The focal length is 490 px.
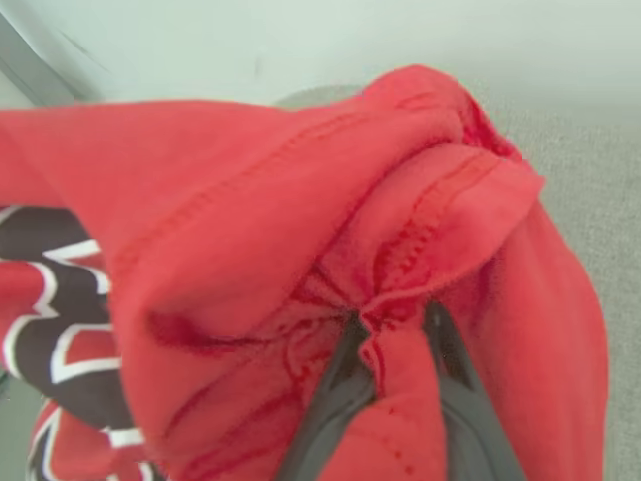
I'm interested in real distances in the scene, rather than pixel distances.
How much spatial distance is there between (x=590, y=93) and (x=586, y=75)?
2.0 centimetres

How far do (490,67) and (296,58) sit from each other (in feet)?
0.66

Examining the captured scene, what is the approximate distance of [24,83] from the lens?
0.63m

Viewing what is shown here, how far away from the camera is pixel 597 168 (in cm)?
25.1

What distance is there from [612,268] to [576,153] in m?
0.08

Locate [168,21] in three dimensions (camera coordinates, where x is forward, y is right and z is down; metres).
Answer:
(0.548, -0.158, -0.230)

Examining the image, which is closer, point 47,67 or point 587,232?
point 587,232

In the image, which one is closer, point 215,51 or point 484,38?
point 484,38

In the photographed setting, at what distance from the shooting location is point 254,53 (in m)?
0.54

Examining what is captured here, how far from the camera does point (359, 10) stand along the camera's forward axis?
434 mm

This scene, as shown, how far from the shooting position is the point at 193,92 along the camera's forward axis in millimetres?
636

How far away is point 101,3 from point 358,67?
293mm

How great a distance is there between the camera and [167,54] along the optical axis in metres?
0.60

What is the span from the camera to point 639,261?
215mm

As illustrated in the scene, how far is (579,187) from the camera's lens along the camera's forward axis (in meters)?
0.25

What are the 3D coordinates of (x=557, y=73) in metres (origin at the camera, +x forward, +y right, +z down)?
(0.399, 0.201, -0.144)
